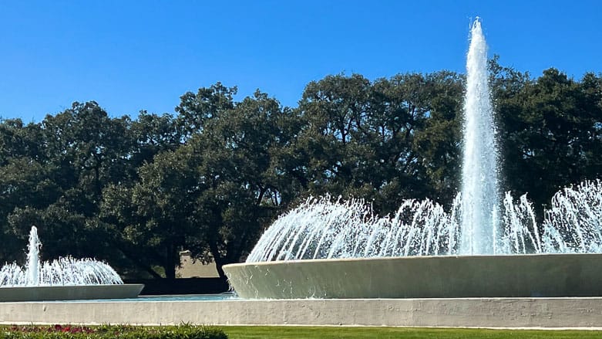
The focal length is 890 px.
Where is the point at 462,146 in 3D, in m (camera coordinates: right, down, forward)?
(6.64, -0.95, 36.65)

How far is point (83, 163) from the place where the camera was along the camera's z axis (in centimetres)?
4559

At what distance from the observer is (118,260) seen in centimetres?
4403

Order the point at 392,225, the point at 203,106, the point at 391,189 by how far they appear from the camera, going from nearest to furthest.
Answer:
the point at 392,225 → the point at 391,189 → the point at 203,106

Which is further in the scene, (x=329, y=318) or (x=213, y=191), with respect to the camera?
(x=213, y=191)

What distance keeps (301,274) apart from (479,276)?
3.62m

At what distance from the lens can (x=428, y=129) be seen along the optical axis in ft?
123

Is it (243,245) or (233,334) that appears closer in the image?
(233,334)

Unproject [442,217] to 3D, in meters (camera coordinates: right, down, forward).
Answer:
(5.56, 1.87, 34.90)

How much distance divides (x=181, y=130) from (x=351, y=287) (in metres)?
31.2

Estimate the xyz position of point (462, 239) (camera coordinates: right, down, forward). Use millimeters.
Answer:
(4135, 1800, 22875)

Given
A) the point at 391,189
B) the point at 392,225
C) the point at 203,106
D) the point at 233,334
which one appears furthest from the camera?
the point at 203,106

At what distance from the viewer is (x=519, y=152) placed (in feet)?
119

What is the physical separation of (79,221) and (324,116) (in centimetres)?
1197

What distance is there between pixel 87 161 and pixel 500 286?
33.3m

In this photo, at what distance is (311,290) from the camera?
17730mm

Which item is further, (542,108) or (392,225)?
(542,108)

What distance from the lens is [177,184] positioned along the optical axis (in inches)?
1543

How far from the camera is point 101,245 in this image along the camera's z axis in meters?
40.9

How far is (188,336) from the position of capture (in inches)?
499

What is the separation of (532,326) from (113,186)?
2919 cm

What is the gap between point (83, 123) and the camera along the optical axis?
150ft

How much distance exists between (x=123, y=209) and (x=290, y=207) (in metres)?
7.53
